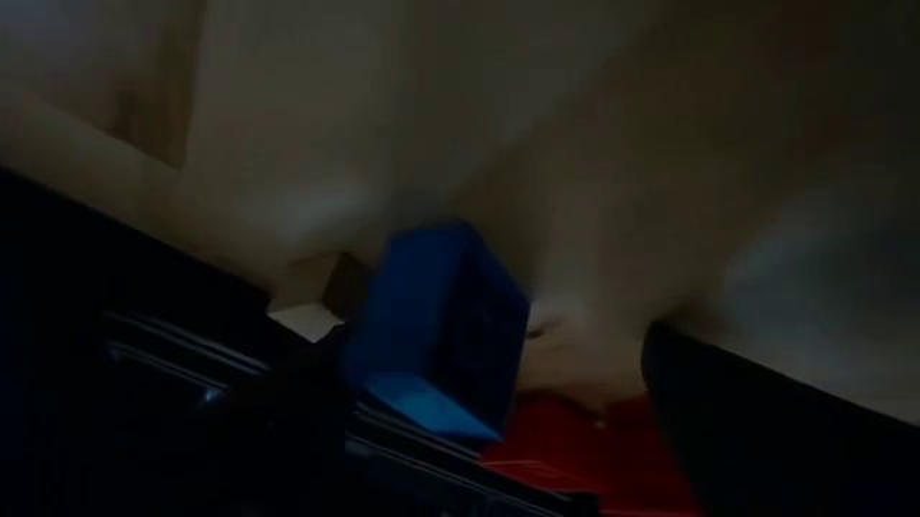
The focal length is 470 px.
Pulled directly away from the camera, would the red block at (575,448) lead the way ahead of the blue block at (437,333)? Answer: yes
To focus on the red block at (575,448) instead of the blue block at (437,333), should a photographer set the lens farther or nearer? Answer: farther
